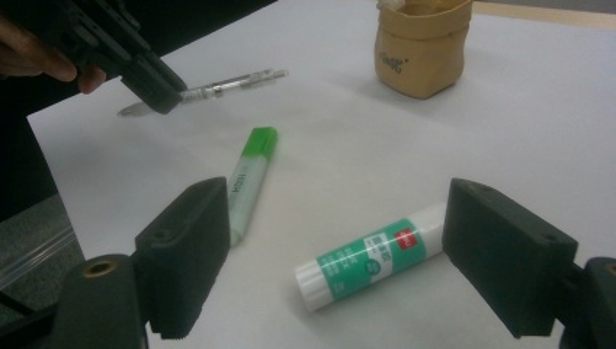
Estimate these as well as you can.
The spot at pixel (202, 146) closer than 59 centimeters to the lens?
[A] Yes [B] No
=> A
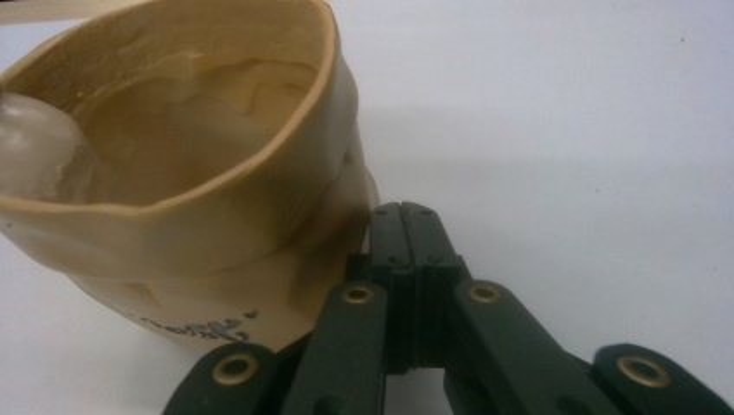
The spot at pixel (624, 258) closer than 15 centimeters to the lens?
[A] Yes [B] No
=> A
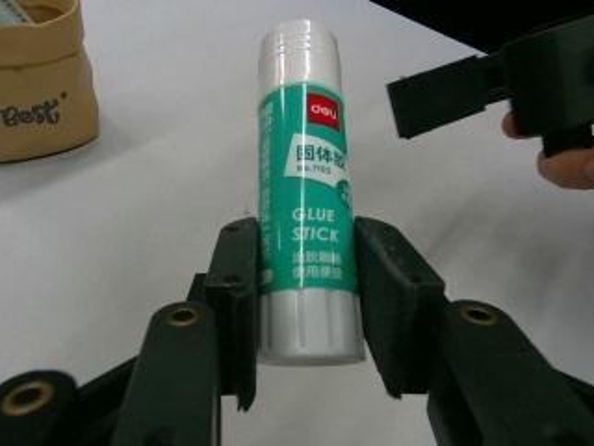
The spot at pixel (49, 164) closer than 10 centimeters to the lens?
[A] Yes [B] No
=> B
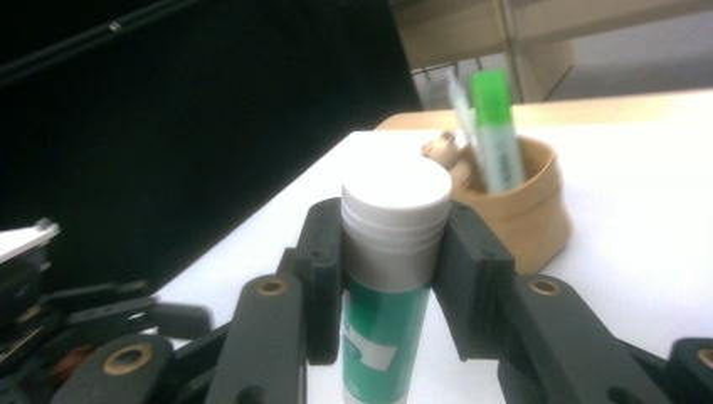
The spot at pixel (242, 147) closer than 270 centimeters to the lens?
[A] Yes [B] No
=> A
